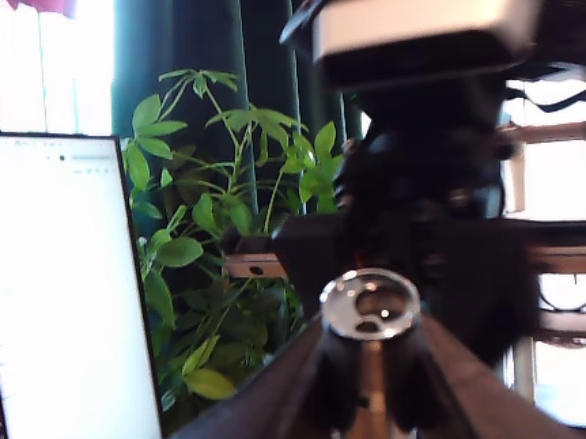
1. Depth to pixel (366, 245), please. Give it in centimetres.
25.7 cm.
2. Could you check if the metallic laser pointer at (371, 309) is closer to the camera than 22 cm?
Yes.
3. Need depth of pixel (123, 296) from the camera. Give it in centimetres.
61.2 cm.
4. Could you estimate how much farther pixel (471, 110) is from the camera than pixel (336, 402), in centimetres?
18.1 cm.
5. How much farther from the camera is pixel (34, 239) than pixel (579, 59), in centimetres?
22.3 cm.
6. How far is pixel (430, 340) from where the picture was taken, in centimetres?
11.2 cm.
